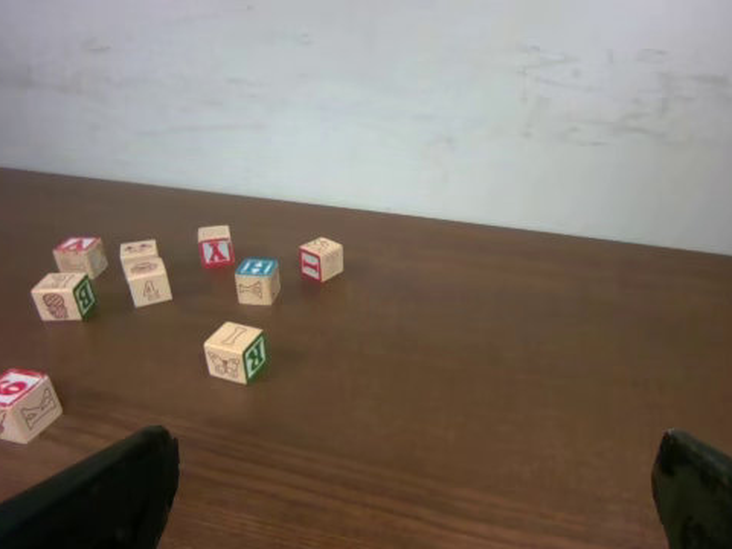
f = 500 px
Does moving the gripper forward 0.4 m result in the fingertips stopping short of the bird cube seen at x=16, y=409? nope
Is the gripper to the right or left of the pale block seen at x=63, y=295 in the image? right
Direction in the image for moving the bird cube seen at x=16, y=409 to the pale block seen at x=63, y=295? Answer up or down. up
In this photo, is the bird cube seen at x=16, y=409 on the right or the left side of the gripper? left
